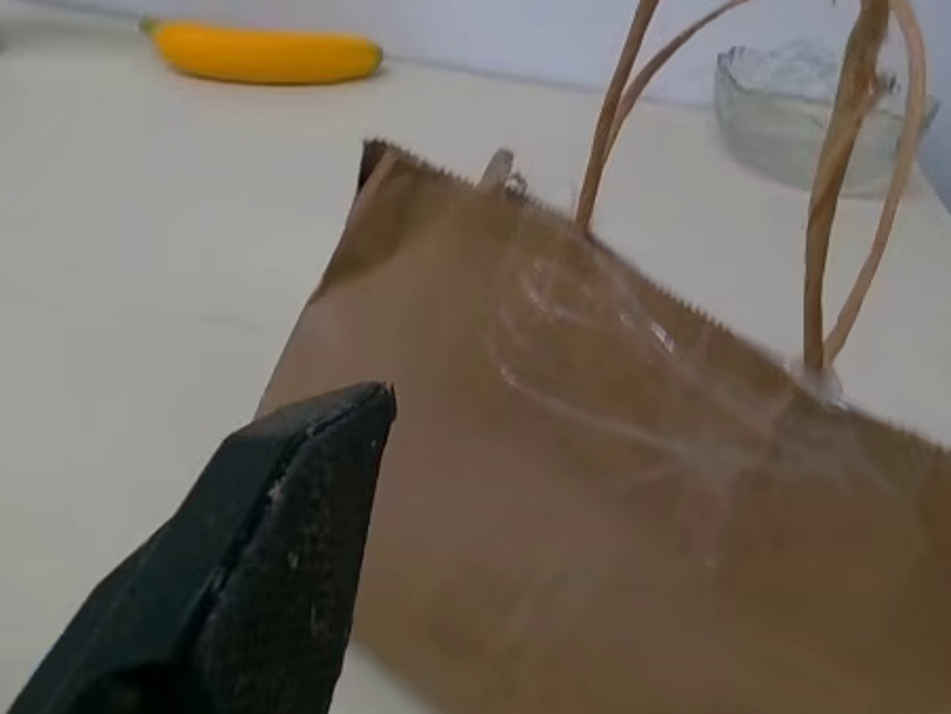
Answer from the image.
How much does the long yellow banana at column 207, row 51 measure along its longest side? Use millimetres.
155 mm end to end.
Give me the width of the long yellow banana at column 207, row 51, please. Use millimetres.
About 38 mm across.
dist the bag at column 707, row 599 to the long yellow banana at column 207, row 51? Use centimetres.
~56.5 cm
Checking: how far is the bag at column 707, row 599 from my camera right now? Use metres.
The camera is 0.191 m from the bag at column 707, row 599.
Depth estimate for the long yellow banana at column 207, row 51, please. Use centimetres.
Estimated at 59.2 cm.
